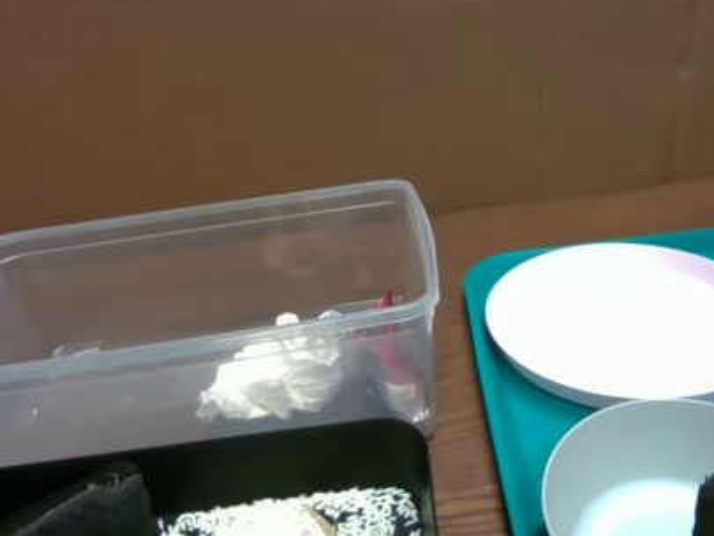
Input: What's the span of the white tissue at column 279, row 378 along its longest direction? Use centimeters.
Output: 6.1 cm
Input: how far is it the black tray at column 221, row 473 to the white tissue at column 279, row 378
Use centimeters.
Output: 5.8 cm
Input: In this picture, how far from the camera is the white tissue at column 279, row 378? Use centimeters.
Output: 28.3 cm
